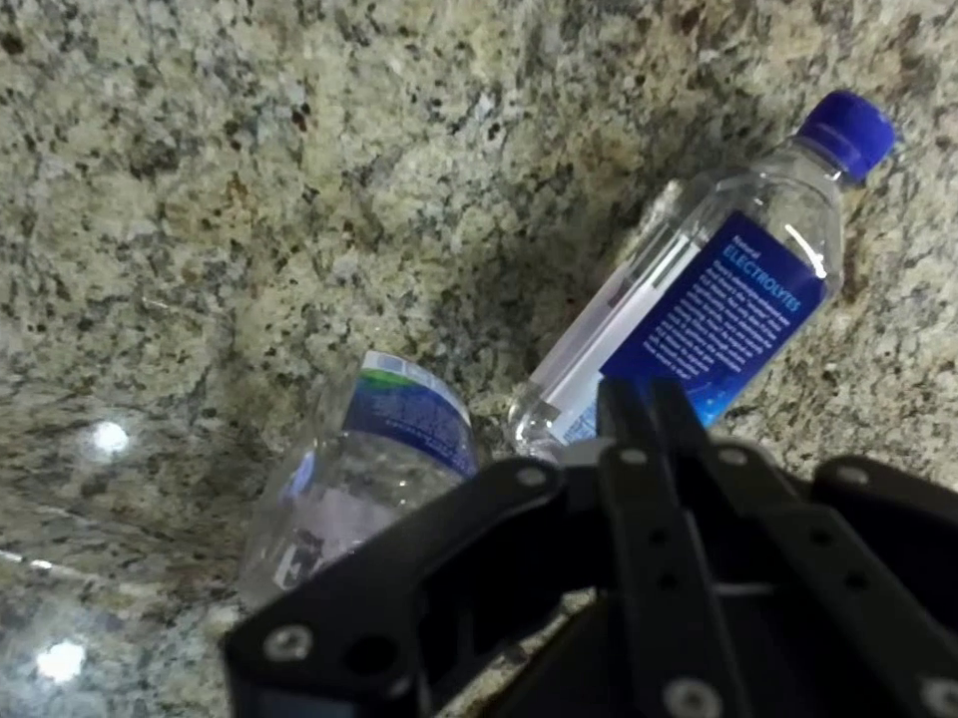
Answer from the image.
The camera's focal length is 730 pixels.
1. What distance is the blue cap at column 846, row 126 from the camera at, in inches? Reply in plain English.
The camera is separated from the blue cap at column 846, row 126 by 10.0in.
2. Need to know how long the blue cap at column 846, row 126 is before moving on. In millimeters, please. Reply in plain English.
From one end to the other, the blue cap at column 846, row 126 is roughly 30mm.
